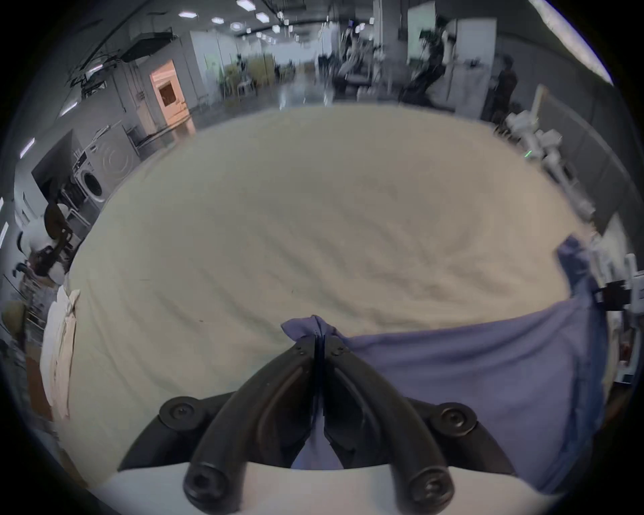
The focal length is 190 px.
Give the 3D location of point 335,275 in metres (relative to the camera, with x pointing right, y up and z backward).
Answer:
(0.012, -0.016, -0.170)

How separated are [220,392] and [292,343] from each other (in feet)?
0.259

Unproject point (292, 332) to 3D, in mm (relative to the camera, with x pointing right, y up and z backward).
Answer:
(-24, -59, -142)

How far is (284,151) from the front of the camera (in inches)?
12.31

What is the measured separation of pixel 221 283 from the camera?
17.4cm

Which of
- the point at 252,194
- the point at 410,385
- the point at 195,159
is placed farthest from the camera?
the point at 195,159

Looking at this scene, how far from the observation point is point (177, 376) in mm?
122

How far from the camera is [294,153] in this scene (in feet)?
0.996

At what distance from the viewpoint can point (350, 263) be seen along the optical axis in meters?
0.175

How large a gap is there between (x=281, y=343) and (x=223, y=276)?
0.093 m

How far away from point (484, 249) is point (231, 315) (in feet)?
0.918

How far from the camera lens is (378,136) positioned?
1.070 feet

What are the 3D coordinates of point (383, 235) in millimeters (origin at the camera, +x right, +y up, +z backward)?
(64, 23, -190)

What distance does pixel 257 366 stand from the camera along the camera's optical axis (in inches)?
5.14

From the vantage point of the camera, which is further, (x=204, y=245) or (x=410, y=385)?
(x=204, y=245)

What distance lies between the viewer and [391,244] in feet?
0.600

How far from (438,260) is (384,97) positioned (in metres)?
3.549

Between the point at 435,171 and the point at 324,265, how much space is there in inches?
9.61

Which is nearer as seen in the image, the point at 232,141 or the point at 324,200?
the point at 324,200

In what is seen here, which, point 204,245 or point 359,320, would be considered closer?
point 359,320

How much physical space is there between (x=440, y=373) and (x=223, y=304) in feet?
0.639

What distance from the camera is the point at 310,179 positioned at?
0.251 meters

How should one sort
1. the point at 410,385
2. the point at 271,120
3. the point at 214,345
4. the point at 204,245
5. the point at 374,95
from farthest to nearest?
1. the point at 374,95
2. the point at 271,120
3. the point at 204,245
4. the point at 214,345
5. the point at 410,385
